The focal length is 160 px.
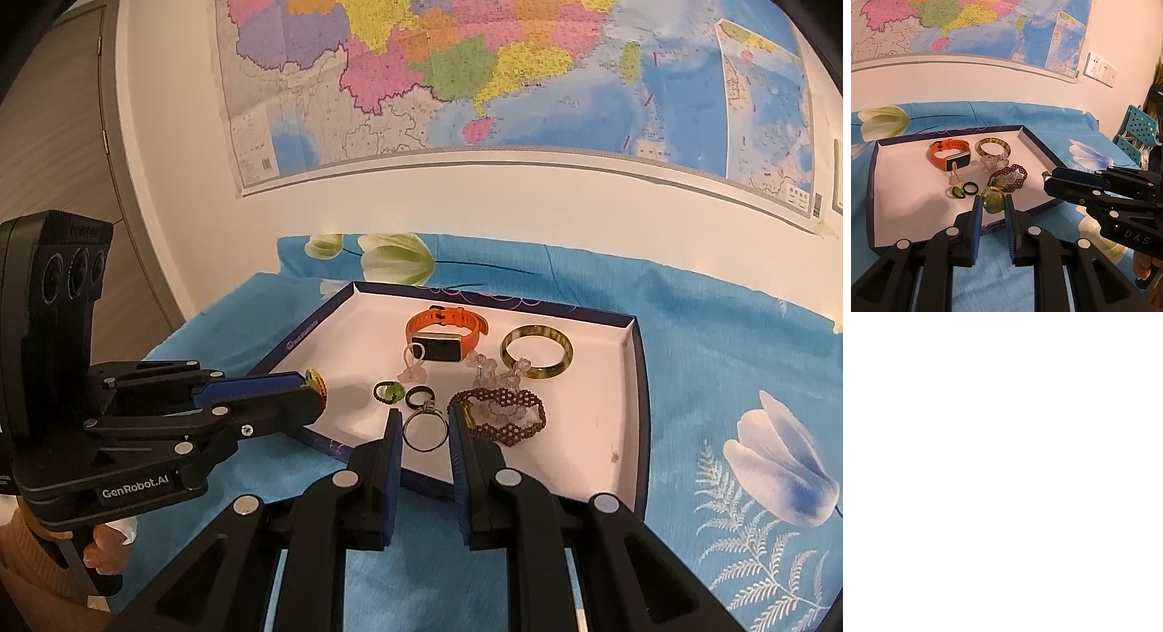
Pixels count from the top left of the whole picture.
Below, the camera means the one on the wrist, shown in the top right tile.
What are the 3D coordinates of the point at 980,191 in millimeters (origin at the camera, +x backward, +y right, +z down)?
(-225, -36, 50)

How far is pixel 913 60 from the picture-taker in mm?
249

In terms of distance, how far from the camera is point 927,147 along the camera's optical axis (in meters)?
0.262

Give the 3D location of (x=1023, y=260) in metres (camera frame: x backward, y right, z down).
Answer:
(-0.066, 0.009, 0.049)

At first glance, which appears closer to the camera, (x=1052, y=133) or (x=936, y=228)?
(x=936, y=228)

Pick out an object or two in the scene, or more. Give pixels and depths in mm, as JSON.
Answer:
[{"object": "green bead charm", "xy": [992, 203], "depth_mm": 121}]

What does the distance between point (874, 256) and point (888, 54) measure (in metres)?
0.344

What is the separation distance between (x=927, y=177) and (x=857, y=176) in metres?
0.122

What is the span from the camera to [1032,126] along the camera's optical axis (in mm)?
444

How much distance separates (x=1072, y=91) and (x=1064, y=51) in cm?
15.2

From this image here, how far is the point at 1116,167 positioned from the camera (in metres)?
0.161

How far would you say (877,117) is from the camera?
0.849ft

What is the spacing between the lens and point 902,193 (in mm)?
181

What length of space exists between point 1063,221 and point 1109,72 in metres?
0.634

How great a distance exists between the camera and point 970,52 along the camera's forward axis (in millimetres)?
295

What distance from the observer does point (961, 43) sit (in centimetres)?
27.4

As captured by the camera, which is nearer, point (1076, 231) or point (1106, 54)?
point (1076, 231)

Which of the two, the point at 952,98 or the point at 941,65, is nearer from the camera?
the point at 941,65
